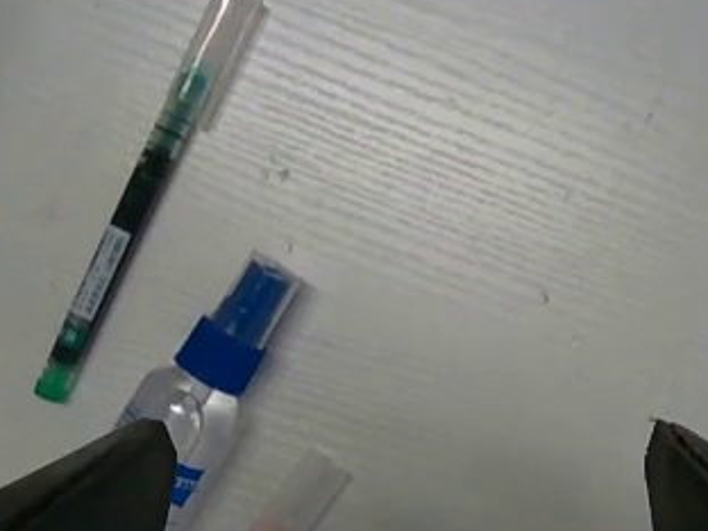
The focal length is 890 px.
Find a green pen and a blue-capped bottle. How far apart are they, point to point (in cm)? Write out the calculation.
Green pen: pixel (234, 14), depth ≈ 27.8 cm
Blue-capped bottle: pixel (196, 393), depth ≈ 26.1 cm
Offset across the image ≈ 11.8 cm
Depth offset = 27.8 - 26.1 = 1.7 cm
Straight-line distance = √(offset across the image² + depth offset²) = √(11.8² + 1.7²) = 11.9 cm
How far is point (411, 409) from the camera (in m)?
0.28
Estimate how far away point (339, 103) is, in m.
0.28
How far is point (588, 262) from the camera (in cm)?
28.1
